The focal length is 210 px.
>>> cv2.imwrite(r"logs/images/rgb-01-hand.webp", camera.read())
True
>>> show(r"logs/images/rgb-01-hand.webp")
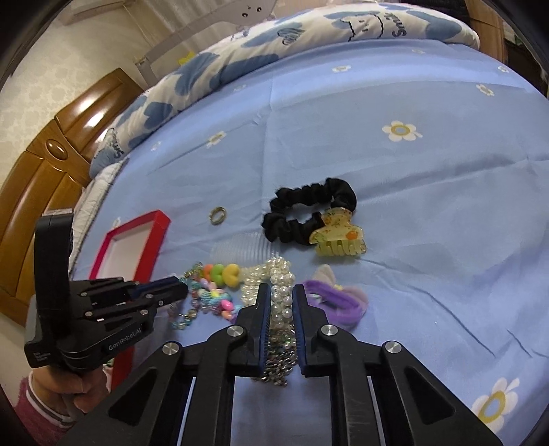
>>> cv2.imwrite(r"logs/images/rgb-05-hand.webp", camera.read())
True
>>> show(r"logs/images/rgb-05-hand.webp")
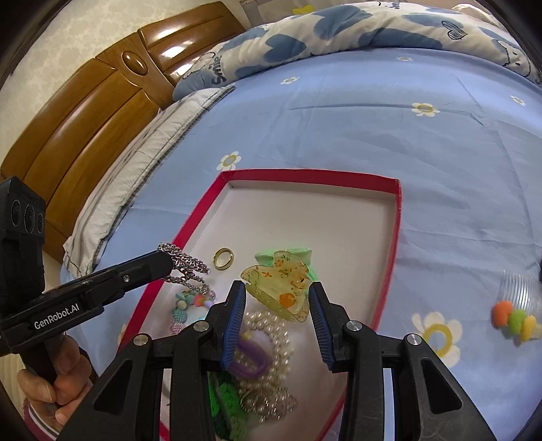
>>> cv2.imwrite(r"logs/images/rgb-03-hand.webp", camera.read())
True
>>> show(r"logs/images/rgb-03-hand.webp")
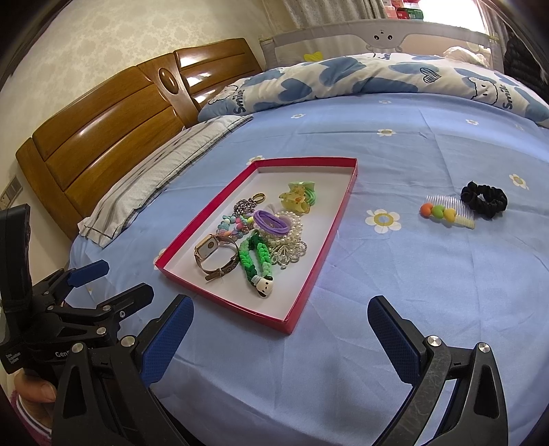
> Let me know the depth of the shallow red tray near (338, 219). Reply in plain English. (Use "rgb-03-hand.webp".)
From where the picture was taken, the shallow red tray near (338, 219) is about 25.2 cm away.
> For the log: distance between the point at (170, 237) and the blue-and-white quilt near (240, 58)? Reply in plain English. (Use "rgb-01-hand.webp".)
The segment joining the point at (170, 237) and the blue-and-white quilt near (240, 58) has a length of 67.9 cm.
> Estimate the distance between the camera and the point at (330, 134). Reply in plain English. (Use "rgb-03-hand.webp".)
From where the picture was taken, the point at (330, 134) is about 47.1 cm away.
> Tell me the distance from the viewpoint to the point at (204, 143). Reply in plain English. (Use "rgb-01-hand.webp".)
The point at (204, 143) has a depth from the camera of 39.6 cm.
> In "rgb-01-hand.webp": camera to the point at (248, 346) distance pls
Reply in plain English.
The depth of the point at (248, 346) is 7.0 cm.
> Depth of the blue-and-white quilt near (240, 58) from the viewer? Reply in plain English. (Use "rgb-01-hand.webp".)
From the lens, the blue-and-white quilt near (240, 58) is about 54.2 cm away.
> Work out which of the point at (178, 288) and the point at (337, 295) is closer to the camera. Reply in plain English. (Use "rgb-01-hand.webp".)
Between the point at (337, 295) and the point at (178, 288), the nearer to the camera turns out to be the point at (337, 295).
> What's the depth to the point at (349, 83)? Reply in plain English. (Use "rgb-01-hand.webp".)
The z-distance from the camera to the point at (349, 83) is 32.1 cm.
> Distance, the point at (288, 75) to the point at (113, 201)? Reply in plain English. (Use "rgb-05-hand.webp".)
The 3D distance between the point at (288, 75) and the point at (113, 201) comes to 57.2 cm.
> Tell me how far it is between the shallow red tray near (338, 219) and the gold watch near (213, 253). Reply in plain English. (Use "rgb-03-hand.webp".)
A string stretched from the shallow red tray near (338, 219) to the gold watch near (213, 253) would measure 17.4 cm.
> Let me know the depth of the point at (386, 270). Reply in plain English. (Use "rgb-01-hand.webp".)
Looking through the camera, the point at (386, 270) is about 14.5 cm away.
